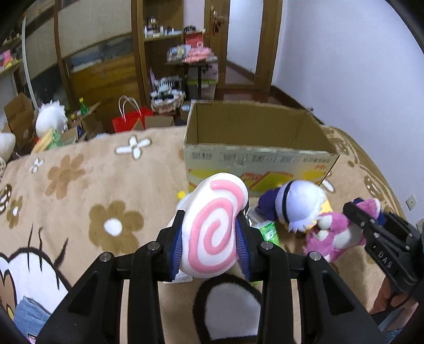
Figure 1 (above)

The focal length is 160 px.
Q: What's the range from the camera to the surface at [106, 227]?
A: approx. 226 mm
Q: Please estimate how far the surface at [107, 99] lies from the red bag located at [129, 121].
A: approx. 688 mm
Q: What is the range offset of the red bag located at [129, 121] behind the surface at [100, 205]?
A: approx. 494 mm
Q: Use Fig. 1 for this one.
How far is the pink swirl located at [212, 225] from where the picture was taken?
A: approx. 95 mm
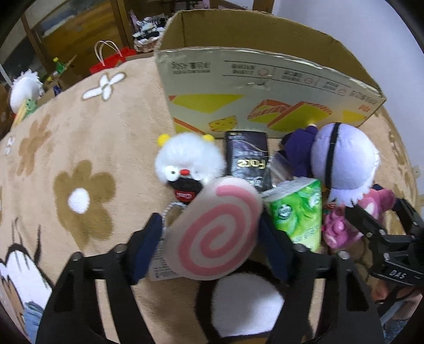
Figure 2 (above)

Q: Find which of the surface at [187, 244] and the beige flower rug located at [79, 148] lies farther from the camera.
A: the beige flower rug located at [79, 148]
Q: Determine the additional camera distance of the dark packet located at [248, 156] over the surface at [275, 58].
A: approx. 75 mm
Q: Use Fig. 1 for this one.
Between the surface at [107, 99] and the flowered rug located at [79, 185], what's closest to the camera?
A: the flowered rug located at [79, 185]
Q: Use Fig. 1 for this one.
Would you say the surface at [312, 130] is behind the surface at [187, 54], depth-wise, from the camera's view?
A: no
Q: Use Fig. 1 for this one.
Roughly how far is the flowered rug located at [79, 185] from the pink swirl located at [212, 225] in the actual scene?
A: approx. 349 mm
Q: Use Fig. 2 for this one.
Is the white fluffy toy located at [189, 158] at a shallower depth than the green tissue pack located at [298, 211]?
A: no
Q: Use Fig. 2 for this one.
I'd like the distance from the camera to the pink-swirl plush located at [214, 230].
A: approx. 102 mm
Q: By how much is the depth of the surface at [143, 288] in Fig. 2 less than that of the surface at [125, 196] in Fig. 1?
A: 152 mm
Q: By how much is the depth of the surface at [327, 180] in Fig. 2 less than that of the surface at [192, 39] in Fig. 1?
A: 1060 mm
